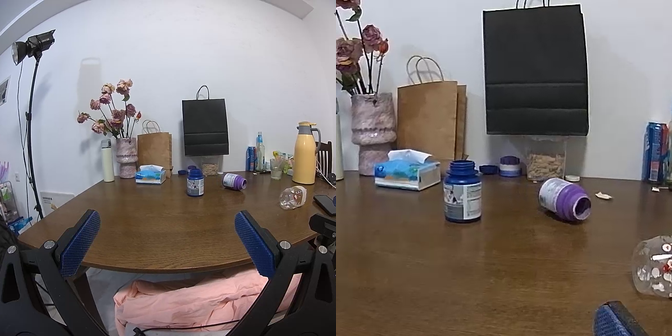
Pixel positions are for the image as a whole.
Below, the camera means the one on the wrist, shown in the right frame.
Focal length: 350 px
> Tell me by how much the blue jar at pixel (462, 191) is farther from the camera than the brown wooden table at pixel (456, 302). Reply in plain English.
The blue jar at pixel (462, 191) is farther by 222 mm.
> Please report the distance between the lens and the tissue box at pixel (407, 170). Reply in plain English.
Approximately 767 mm.
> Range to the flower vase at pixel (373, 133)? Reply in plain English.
905 mm.
